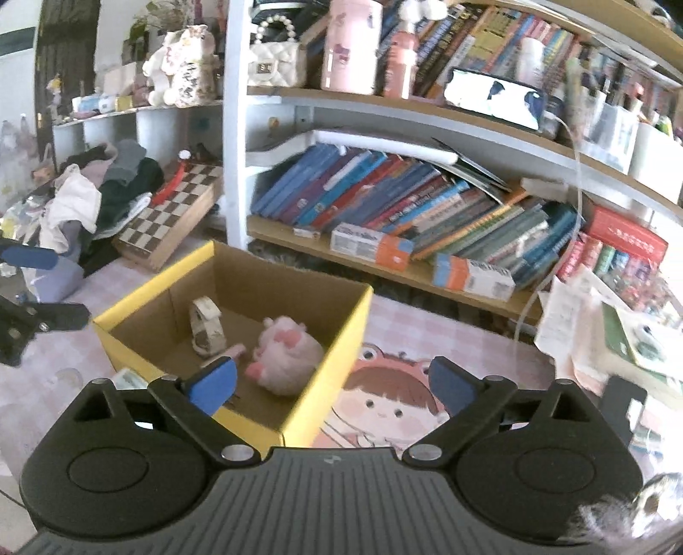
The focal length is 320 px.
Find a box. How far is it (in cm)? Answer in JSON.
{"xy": [371, 245], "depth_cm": 56.4}
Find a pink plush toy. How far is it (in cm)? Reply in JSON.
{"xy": [288, 355], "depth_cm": 33.0}
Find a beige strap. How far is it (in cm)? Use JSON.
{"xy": [209, 342], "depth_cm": 36.7}
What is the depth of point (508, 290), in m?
0.495
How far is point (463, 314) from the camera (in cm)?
56.2
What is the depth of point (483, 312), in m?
0.566
